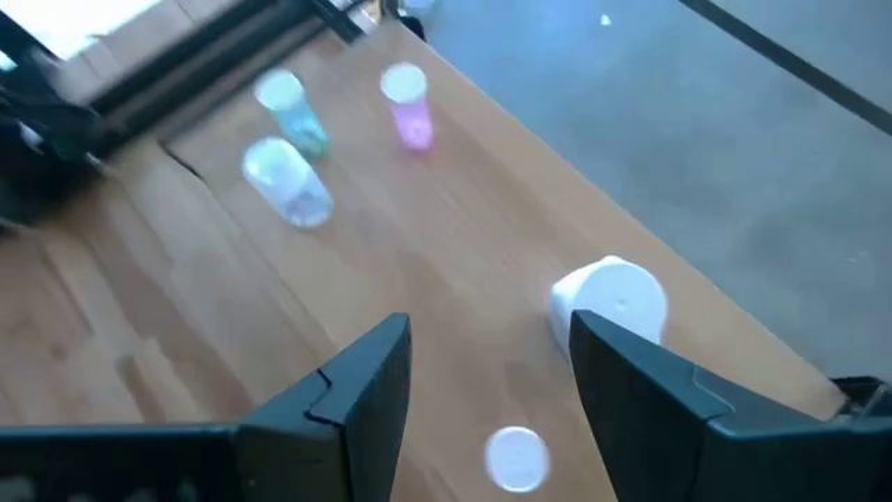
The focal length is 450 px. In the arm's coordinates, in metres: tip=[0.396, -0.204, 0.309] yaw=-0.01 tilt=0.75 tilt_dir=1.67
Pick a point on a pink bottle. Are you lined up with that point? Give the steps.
Pink bottle: pixel (404, 81)
Going straight down, the gripper lands at: (500, 392)
Gap right in the picture ~ -0.052 m
Gap up in the picture ~ 0.171 m
Picture right, in the arm's axes = (cos(yaw), sin(yaw)) = (cos(-0.01), sin(-0.01)) = (1.000, -0.010)
Picture up, in the arm's axes = (-sin(yaw), cos(yaw)) = (0.010, 1.000)
Move = gap right * picture right + gap up * picture up = -0.052 * (1.000, -0.010) + 0.171 * (0.010, 1.000) = (-0.050, 0.172) m
Goal = tip + move = (0.396, -0.204) + (-0.050, 0.172) = (0.346, -0.032) m
Distance to move = sqrt((-0.050)**2 + 0.172**2) = 0.179 m
Lined up (within 0.02 m)? 0.179 >= 0.02, so no
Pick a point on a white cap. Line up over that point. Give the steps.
White cap: pixel (516, 445)
Going straight down, the gripper lands at: (500, 392)
Gap right in the picture ~ 0.006 m
Gap up in the picture ~ -0.027 m
Picture right, in the arm's axes = (cos(yaw), sin(yaw)) = (cos(-0.01), sin(-0.01)) = (1.000, -0.010)
Picture up, in the arm's axes = (-sin(yaw), cos(yaw)) = (0.010, 1.000)
Move = gap right * picture right + gap up * picture up = 0.006 * (1.000, -0.010) + (-0.027) * (0.010, 1.000) = (0.006, -0.027) m
Goal = tip + move = (0.396, -0.204) + (0.006, -0.027) = (0.402, -0.231) m
Distance to move = sqrt(0.006**2 + (-0.027)**2) = 0.028 m
Lined up before the move (within 0.02 m)? 0.028 >= 0.02, so no
